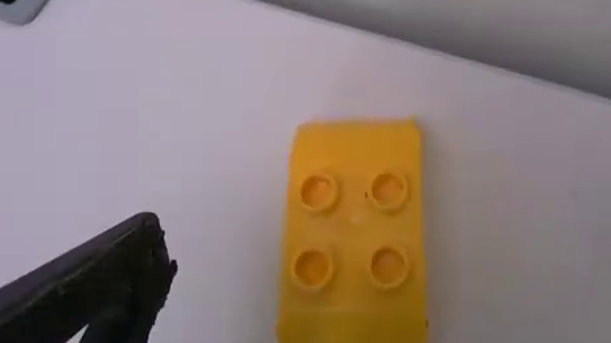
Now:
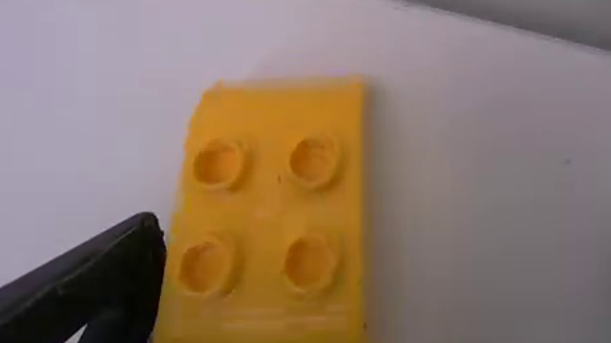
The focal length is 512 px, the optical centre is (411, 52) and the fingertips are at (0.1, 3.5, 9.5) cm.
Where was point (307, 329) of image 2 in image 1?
[389, 315]
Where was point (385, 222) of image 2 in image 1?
[434, 235]
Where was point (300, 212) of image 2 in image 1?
[380, 228]
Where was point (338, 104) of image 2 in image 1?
[404, 144]
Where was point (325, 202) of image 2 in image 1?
[397, 220]
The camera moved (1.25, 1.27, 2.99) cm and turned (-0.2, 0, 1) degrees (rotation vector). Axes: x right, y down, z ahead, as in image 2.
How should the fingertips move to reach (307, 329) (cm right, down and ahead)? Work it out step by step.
Same point in image 1: (389, 315)
Lens distortion: small
Corrected for the turn = (389, 315) rotated by (0.2, 0, -1) degrees = (394, 313)
Shift in x = 394 - 307 = 87 px
Pixels from centre = 394 - 411 = -17 px
Depth = (focal length × move right - pixels from centre × move ahead) / shift = (512 × 1.25 - (-17) × 2.99) / 87 = (640 - (-50.83)) / 87 = 690.83 / 87 = 7.9 cm
Right of the camera = (x - centre x) × depth / focal length = (307 - 411) × 7.9 / 512 = -1.6 cm
Down from the camera = (y - centre y) × depth / focal length = (329 - 52) × 7.9 / 512 = 4.3 cm
From the fingertips = (right, down, depth) - fingertips = (-1.6, 4.3, 7.9) - (0.1, 3.5, 9.5) = (-1.7, 0.8, -1.6) cm
Between the fingers? yes
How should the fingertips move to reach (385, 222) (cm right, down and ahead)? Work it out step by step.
Same point in image 1: (434, 235)
Lens distortion: small
Corrected for the turn = (434, 235) rotated by (0.2, 0, -1) degrees = (437, 233)
Shift in x = 437 - 385 = 52 px
Pixels from centre = 437 - 411 = 26 px
Depth = (focal length × move right - pixels from centre × move ahead) / shift = (512 × 1.25 - 26 × 2.99) / 52 = (640 - 77.74) / 52 = 562.26 / 52 = 10.8 cm
Right of the camera = (x - centre x) × depth / focal length = (385 - 411) × 10.8 / 512 = -0.5 cm
Down from the camera = (y - centre y) × depth / focal length = (222 - 52) × 10.8 / 512 = 3.6 cm
From the fingertips = (right, down, depth) - fingertips = (-0.5, 3.6, 10.8) - (0.1, 3.5, 9.5) = (-0.6, 0.1, 1.3) cm
Between the fingers? maybe
